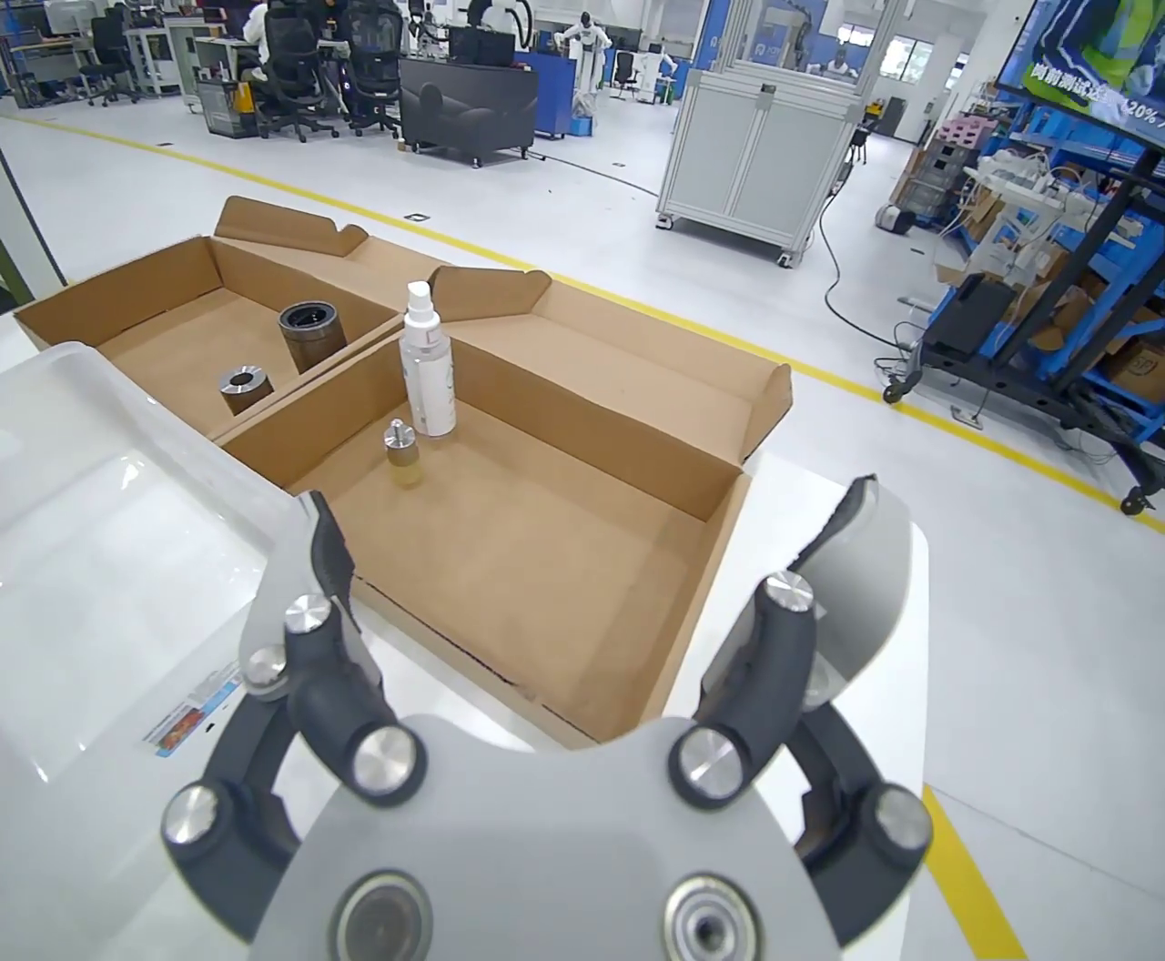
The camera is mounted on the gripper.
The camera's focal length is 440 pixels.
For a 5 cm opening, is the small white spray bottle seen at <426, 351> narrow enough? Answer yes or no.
Yes
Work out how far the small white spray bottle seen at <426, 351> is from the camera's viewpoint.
34.0 cm
